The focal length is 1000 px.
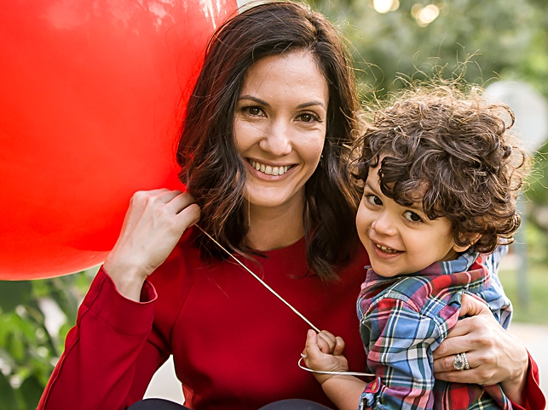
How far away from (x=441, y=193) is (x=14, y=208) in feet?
2.41

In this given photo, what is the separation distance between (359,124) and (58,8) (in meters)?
0.59

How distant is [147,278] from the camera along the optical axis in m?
1.93

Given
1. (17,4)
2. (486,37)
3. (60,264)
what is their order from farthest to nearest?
(486,37)
(60,264)
(17,4)

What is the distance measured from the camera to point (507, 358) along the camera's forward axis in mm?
1719

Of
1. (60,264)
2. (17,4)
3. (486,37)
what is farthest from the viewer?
(486,37)

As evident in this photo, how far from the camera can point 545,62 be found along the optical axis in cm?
1953

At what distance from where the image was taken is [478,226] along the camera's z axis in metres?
1.72

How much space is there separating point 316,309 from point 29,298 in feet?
5.51

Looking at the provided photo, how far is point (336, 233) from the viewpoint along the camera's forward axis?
1.96m

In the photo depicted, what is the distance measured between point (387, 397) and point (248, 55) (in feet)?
2.11

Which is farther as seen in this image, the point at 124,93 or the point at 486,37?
the point at 486,37

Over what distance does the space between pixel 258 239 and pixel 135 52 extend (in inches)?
18.7

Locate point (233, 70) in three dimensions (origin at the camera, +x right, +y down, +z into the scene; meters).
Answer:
(-0.07, -0.24, 1.78)

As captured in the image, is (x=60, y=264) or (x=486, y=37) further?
(x=486, y=37)

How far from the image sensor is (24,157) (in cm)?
173

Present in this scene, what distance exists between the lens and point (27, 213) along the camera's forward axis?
179 cm

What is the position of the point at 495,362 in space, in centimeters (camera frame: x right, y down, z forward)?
(38, 27, 169)

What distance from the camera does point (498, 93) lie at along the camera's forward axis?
30.5 ft

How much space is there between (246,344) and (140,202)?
337 millimetres

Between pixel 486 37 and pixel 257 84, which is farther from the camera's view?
pixel 486 37

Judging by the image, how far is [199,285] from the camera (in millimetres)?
1945

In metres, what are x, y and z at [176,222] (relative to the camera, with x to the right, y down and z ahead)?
(-0.17, 0.03, 1.79)
